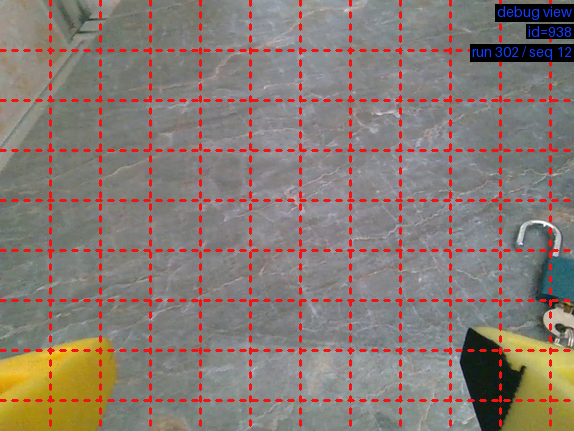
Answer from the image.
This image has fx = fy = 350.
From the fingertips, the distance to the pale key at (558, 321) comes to 15.2 centimetres.
